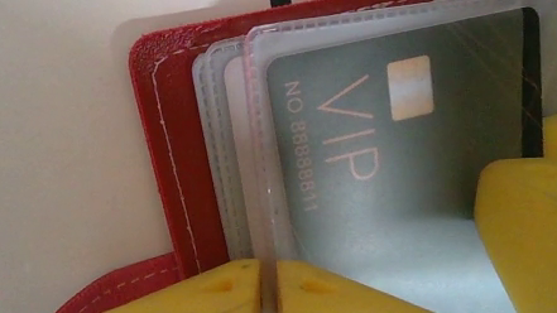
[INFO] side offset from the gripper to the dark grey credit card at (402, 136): 2.5 centimetres right
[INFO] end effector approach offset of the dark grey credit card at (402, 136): 1.2 centimetres
